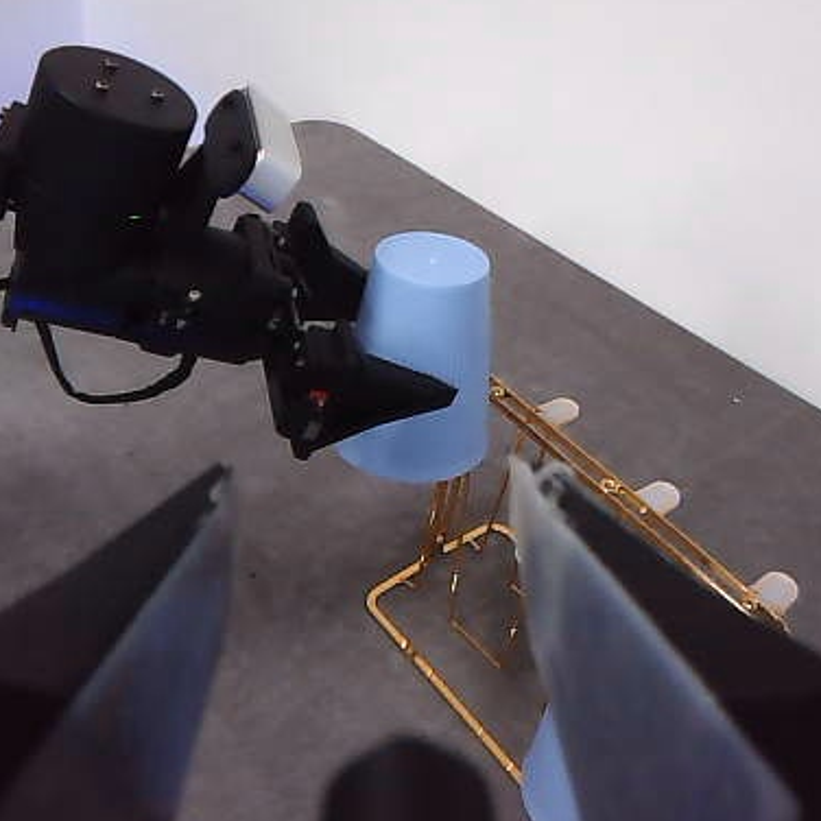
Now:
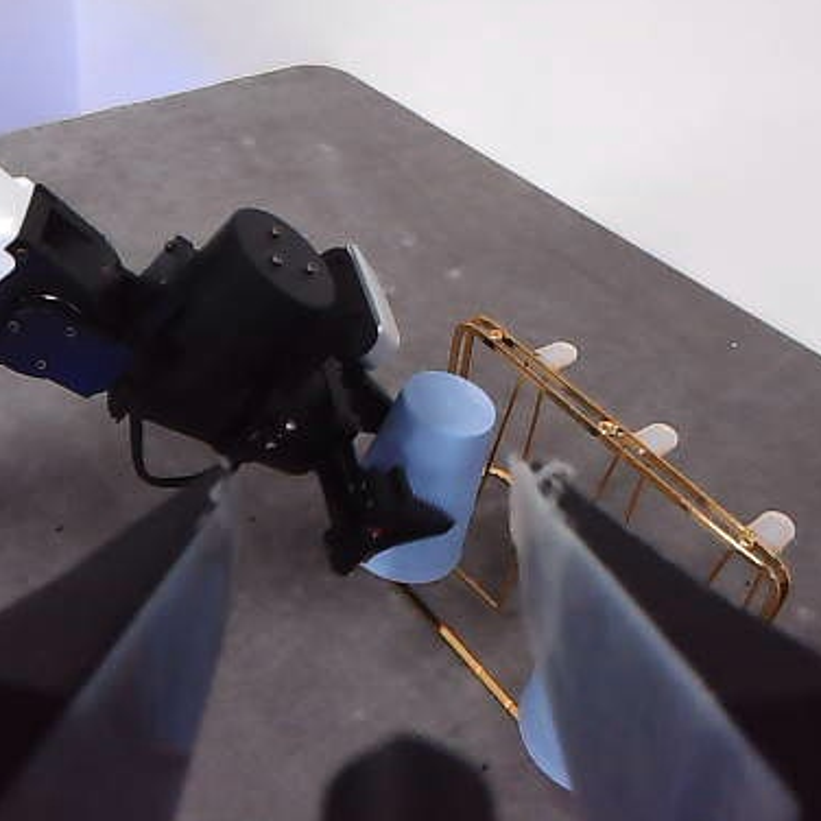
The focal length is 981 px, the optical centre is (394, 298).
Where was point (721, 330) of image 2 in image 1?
[722, 385]
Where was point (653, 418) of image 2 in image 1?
[656, 475]
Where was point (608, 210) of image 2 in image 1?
[608, 264]
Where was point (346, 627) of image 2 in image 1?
[346, 687]
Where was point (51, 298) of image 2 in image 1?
moved
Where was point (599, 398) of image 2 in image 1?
[600, 455]
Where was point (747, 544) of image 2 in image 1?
[750, 606]
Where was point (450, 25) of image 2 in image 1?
[453, 82]
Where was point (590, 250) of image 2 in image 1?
[591, 303]
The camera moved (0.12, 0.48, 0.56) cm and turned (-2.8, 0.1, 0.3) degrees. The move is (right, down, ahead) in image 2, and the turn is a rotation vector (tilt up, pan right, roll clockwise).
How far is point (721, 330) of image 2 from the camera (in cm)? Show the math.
Same point in image 1: (722, 385)
Lens distortion: small
Without the rotation = (722, 385) rotated by (2.8, -0.1, -0.3) degrees = (719, 335)
Parallax in y = 335 - 330 = 5 px, too small to triangulate
Estimated depth ≈ 89.2 cm
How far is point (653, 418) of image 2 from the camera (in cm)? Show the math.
Same point in image 1: (656, 475)
Lens distortion: small
Without the rotation = (656, 475) rotated by (2.8, -0.1, -0.3) degrees = (653, 424)
Parallax in y = 424 - 418 = 6 px, too small to triangulate
Estimated depth ≈ 78.6 cm
